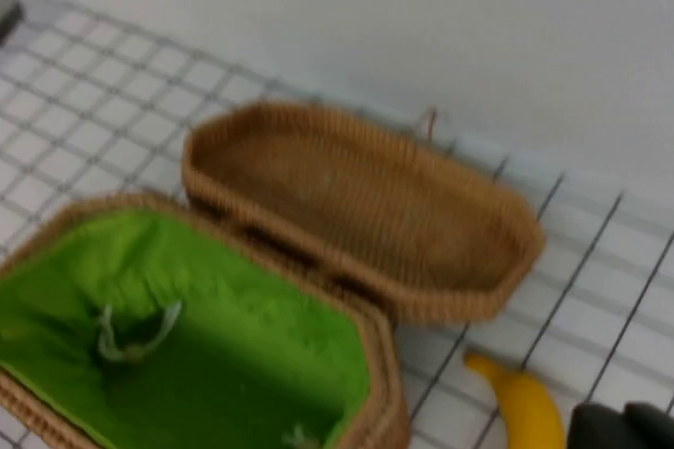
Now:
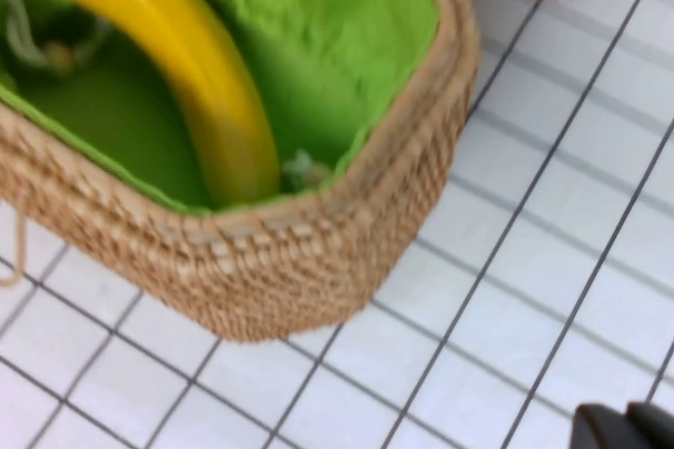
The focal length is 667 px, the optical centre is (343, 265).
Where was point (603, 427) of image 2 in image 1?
on the gripper
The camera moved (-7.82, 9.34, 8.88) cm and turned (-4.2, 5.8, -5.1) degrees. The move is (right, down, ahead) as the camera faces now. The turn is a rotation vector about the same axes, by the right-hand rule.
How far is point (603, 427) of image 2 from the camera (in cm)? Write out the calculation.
In image 1: it moves with the camera, so can't triangulate
Depth ≈ 10.5 cm
